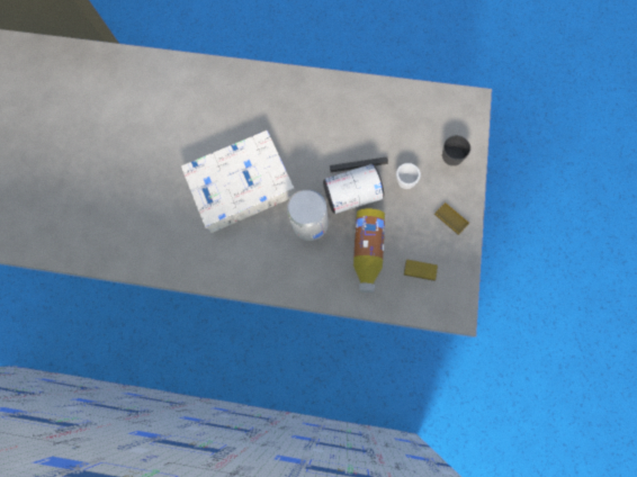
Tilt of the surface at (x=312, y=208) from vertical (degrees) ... 90
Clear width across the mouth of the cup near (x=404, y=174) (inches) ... 1.6
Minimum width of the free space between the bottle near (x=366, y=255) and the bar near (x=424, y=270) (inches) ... 1.8
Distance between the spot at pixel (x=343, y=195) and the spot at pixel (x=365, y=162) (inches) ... 4.7
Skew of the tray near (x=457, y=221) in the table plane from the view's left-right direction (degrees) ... 44
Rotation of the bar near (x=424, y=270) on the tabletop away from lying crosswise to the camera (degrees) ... 12
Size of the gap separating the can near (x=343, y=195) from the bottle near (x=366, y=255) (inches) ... 0.4
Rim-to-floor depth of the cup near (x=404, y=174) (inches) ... 1.3
